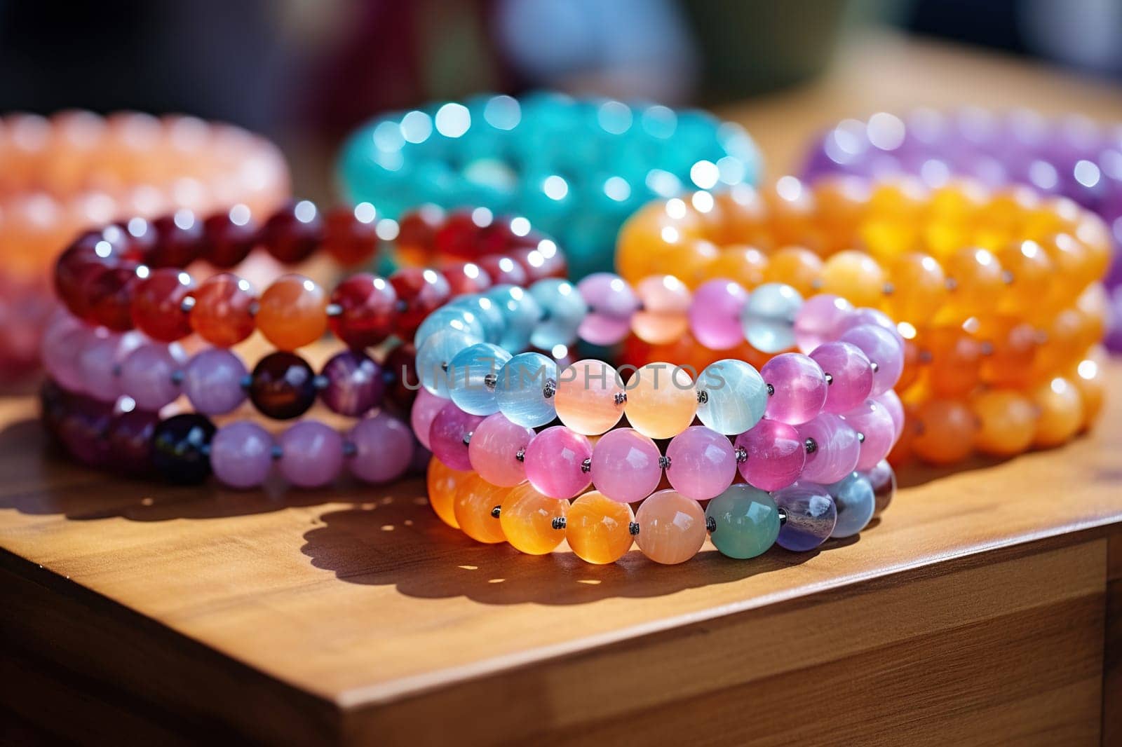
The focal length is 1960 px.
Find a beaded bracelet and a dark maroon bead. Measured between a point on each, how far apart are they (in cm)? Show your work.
Beaded bracelet: at (923, 275), depth ≈ 29.3 cm
Dark maroon bead: at (364, 310), depth ≈ 28.7 cm
Offset in the image plane ≈ 8.3 cm
Depth offset = 29.3 − 28.7 = 0.6 cm
Straight-line distance = √(offset in the image plane² + depth offset²) = √(8.3² + 0.6²) = 8.3 cm
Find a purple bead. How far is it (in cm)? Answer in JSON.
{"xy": [772, 455], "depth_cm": 25.7}
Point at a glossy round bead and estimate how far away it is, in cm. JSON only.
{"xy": [743, 522], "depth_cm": 25.7}
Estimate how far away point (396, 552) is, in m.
0.266
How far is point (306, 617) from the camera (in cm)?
24.5
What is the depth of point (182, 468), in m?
0.288
